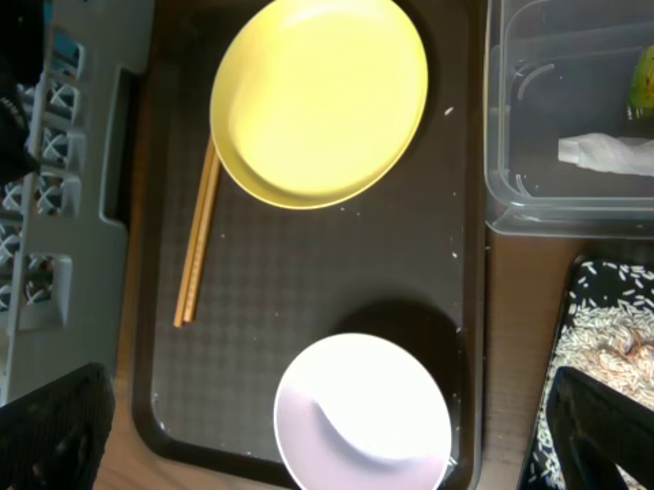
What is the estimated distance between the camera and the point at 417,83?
0.330 m

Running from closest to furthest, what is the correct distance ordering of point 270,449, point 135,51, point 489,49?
point 489,49
point 270,449
point 135,51

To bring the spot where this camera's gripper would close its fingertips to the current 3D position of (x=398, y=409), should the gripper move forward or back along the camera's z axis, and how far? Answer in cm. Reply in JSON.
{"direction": "forward", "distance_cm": 21.8}

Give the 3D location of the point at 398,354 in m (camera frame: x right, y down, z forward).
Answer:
(0.047, 0.073, 0.294)

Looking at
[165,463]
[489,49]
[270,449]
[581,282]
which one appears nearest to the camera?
[581,282]

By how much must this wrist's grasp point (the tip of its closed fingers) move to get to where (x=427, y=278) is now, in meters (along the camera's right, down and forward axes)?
(0.074, -0.010, 0.229)

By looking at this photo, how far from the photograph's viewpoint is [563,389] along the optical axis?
0.090 meters

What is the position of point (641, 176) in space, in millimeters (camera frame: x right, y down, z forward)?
(198, -43, 277)

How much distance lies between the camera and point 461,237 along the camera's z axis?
31.8 cm

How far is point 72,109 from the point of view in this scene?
379 mm

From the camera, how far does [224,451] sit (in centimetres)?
36.9

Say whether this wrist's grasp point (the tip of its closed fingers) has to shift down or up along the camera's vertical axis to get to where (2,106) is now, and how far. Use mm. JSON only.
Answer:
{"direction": "up", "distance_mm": 105}

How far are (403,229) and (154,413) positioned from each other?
0.276 m

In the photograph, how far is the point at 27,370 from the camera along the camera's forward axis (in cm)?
34.7

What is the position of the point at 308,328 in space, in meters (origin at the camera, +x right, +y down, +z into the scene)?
(-0.015, 0.067, 0.352)

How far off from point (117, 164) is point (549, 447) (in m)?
0.424

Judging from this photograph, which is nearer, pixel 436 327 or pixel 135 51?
pixel 436 327

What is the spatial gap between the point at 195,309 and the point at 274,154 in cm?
15.3

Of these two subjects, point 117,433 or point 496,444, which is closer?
point 496,444

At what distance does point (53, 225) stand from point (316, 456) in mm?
276

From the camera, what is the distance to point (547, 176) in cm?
29.9

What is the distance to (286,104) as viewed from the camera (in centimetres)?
37.4

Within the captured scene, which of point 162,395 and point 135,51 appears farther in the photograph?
point 135,51

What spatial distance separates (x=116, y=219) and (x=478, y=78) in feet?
1.134

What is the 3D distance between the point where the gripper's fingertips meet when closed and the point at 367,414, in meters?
0.245

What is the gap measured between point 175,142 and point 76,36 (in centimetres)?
11.6

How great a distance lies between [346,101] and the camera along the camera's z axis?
1.167 ft
